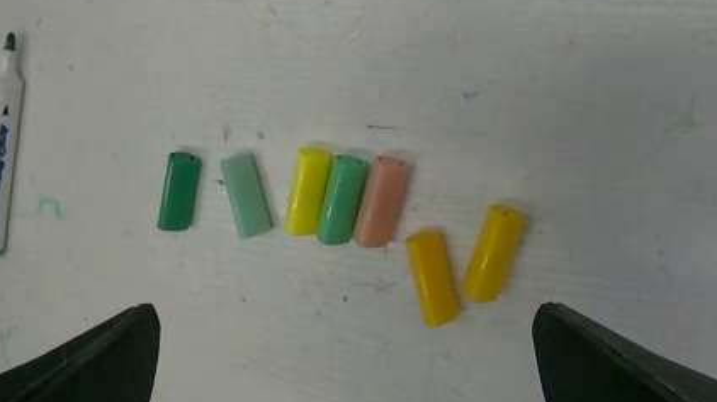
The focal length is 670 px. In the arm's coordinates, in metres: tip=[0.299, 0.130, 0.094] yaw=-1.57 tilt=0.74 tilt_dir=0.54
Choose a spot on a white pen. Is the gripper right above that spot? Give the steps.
White pen: pixel (7, 83)
Spot straight below the gripper: (456, 199)
Gap right in the image ≈ -0.197 m
Gap up in the image ≈ 0.033 m
Image right, in the arm's axes = (cos(yaw), sin(yaw)) = (cos(-1.57), sin(-1.57)) = (0.001, -1.000)
Image up, in the arm's axes = (-sin(yaw), cos(yaw)) = (1.000, 0.001)
Move = gap right * image right + gap up * image up = -0.197 * (0.001, -1.000) + 0.033 * (1.000, 0.001) = (0.033, 0.197) m
Target = tip + move = (0.299, 0.130) + (0.033, 0.197) = (0.332, 0.327) m
Length of the move = sqrt(0.033^2 + 0.197^2) = 0.200 m
Lined up (within 0.02 m)? 0.200 >= 0.02, so no
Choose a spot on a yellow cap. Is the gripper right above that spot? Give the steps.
Yellow cap: pixel (505, 226)
Spot straight below the gripper: (456, 199)
Gap right in the image ≈ 0.019 m
Gap up in the image ≈ -0.005 m
Image right, in the arm's axes = (cos(yaw), sin(yaw)) = (cos(-1.57), sin(-1.57)) = (0.001, -1.000)
Image up, in the arm's axes = (-sin(yaw), cos(yaw)) = (1.000, 0.001)
Move = gap right * image right + gap up * image up = 0.019 * (0.001, -1.000) + (-0.005) * (1.000, 0.001) = (-0.005, -0.019) m
Target = tip + move = (0.299, 0.130) + (-0.005, -0.019) = (0.294, 0.111) m
Length of the move = sqrt((-0.005)^2 + (-0.019)^2) = 0.01965 m
Lined up (within 0.02 m)? 0.01965 < 0.02, so yes
